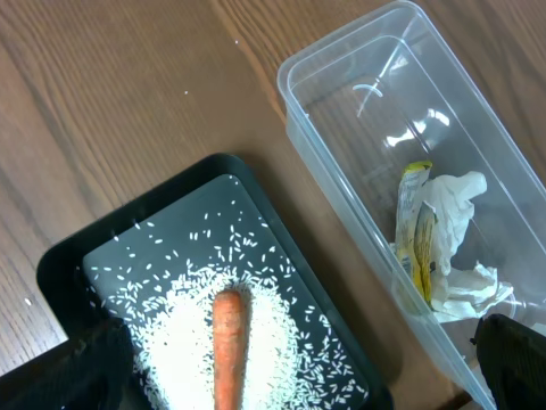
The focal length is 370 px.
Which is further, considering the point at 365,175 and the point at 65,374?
the point at 365,175

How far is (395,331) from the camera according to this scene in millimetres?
343

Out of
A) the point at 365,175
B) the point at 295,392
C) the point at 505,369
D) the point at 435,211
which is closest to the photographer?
the point at 505,369

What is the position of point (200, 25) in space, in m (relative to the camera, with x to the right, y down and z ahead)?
(-0.072, -0.179, 0.374)

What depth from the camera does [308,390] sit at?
1.087ft

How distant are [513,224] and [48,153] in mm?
424

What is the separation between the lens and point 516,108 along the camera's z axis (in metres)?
0.382

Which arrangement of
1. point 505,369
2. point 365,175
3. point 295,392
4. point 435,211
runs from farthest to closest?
1. point 365,175
2. point 295,392
3. point 435,211
4. point 505,369

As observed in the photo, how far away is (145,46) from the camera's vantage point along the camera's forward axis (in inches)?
14.52

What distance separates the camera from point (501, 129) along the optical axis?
271mm

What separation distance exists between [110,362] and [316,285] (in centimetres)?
25.7

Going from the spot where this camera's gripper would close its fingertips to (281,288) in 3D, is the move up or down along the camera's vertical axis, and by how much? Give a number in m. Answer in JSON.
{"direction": "down", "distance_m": 0.043}

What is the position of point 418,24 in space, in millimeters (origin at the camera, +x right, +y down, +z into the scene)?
(115, -143, 284)

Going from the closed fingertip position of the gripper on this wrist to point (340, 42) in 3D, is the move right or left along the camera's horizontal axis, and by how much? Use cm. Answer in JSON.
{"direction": "right", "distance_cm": 4.5}

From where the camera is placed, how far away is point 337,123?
36.6cm

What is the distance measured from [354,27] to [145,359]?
1.064 ft

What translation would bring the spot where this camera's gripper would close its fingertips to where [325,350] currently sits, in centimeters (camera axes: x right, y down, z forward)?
(4.3, 10.0, 24.1)

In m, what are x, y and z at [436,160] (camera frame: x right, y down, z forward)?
(0.163, -0.045, 0.357)

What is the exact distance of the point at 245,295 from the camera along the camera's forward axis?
0.340 m

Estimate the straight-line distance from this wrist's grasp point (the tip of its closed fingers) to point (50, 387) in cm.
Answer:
5.3

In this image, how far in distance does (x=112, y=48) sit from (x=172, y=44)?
2.23 inches

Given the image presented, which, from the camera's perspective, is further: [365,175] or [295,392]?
[365,175]

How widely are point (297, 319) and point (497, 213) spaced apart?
206 millimetres

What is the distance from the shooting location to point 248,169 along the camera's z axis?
1.061ft

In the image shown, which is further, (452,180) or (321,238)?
(321,238)

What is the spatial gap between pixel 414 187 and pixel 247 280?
0.171 metres

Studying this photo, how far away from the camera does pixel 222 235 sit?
0.346 m
